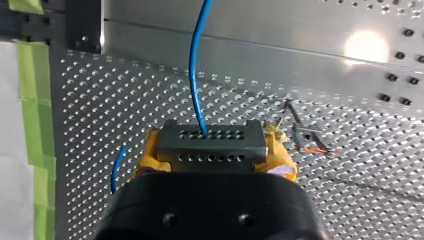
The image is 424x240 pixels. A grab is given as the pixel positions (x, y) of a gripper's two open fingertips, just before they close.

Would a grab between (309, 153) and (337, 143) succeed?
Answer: Yes

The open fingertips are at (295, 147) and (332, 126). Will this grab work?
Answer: Yes

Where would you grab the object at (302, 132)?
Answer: [[290, 146], [334, 125]]

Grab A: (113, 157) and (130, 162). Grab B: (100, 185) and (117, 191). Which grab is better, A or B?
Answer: A

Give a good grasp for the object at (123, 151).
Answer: [[111, 159], [128, 165]]

